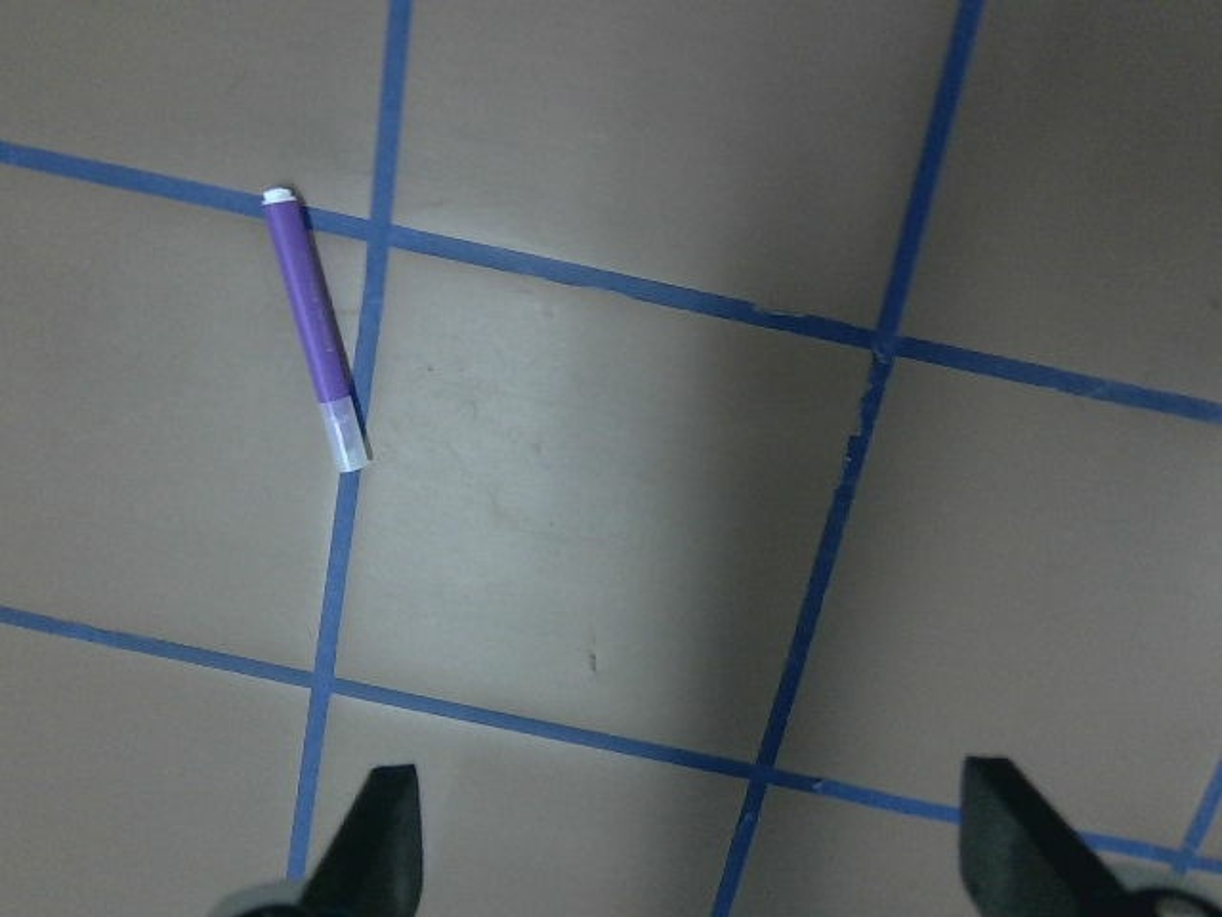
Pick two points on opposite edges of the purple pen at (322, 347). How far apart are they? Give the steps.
True span ~ 13.6 cm
Endpoints: (277, 188), (357, 469)
Span in the image = sqrt((357 - 277)**2 + (469 - 188)**2) = 292 px
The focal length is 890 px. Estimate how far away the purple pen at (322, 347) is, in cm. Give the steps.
Depth = focal length * true span / span in the image = 890 * 13.6 / 292 = 41.5 cm
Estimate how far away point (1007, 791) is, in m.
0.131
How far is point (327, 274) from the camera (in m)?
0.419
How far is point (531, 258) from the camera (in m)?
0.414
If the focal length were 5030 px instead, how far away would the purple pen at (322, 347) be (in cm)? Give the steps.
Depth = focal length * true span / span in the image = 5030 * 13.6 / 292 = 234.3 cm
